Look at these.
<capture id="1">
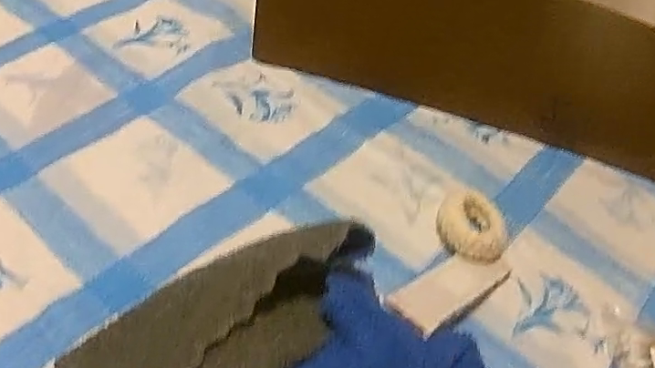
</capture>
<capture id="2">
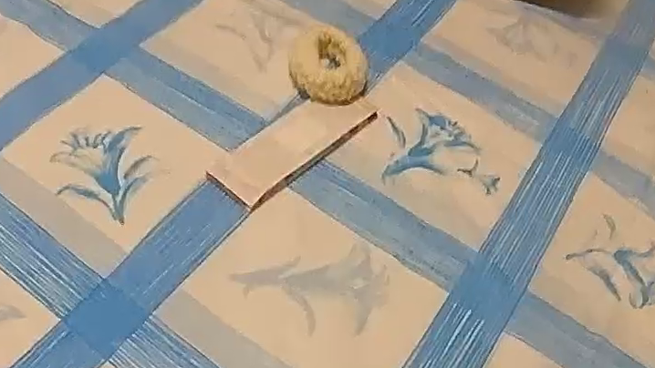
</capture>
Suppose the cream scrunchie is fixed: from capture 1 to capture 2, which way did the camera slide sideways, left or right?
right
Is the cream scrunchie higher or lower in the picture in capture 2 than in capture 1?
higher
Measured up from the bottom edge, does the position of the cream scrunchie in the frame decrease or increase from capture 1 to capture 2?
increase
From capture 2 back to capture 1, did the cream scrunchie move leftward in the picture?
no
